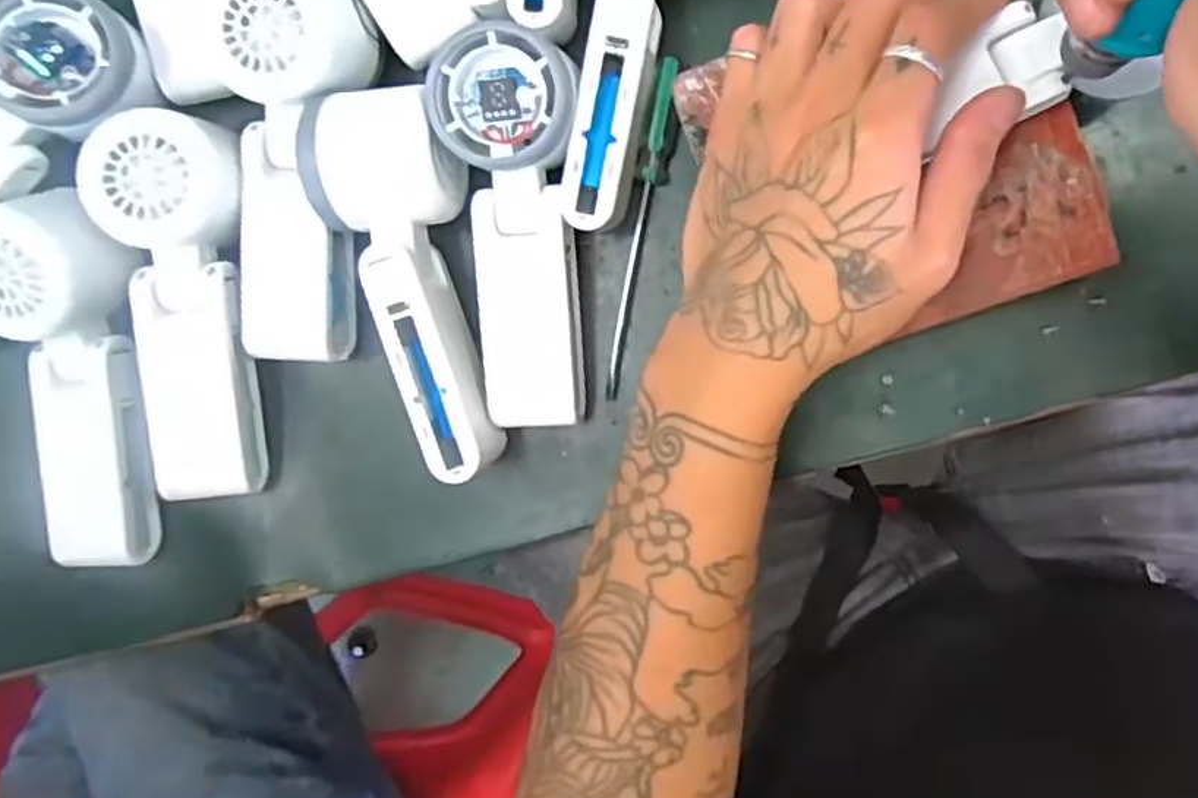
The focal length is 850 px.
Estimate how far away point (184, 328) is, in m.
0.342
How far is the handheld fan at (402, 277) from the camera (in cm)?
36.3
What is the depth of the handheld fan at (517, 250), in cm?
36.1
